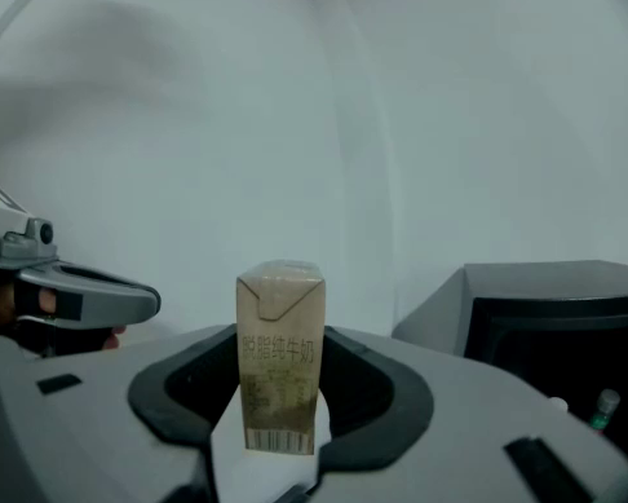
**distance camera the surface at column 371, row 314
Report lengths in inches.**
Close to 22.3 inches.

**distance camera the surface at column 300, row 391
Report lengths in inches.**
Close to 3.2 inches.

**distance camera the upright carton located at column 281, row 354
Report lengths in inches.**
Close to 3.1 inches.

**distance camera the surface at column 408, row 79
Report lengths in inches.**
Close to 18.2 inches.

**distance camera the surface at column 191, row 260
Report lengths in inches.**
Close to 11.2 inches.

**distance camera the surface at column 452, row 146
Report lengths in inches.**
Close to 17.3 inches.

